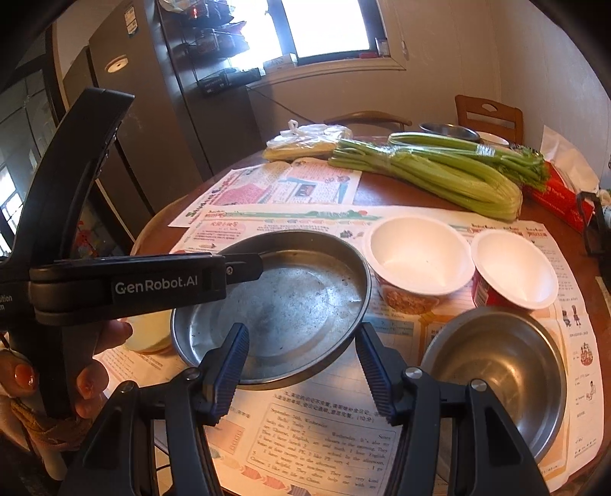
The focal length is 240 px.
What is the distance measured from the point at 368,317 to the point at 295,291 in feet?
0.27

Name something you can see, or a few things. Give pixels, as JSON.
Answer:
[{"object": "small steel bowl", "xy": [496, 366]}]

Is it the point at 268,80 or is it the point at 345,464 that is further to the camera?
the point at 268,80

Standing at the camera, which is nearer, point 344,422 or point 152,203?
point 344,422

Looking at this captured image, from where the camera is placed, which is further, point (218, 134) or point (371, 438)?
point (218, 134)

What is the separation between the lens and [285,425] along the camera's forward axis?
155 mm

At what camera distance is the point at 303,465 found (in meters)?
0.13

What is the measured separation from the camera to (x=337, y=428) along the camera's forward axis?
0.15 meters

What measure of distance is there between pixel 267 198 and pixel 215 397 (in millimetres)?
392

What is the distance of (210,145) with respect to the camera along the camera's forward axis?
0.88 metres

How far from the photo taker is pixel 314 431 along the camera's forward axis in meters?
0.15

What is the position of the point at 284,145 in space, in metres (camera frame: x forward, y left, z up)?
(0.518, 0.046, 0.297)

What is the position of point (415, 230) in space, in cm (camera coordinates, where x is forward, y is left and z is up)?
(22.5, -11.8, 3.8)

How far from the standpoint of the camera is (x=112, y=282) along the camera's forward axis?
0.06m

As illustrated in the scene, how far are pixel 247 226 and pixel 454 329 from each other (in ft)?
1.06

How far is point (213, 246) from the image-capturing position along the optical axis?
35.2 cm

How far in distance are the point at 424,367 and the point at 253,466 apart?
149mm

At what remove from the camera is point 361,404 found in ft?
0.51
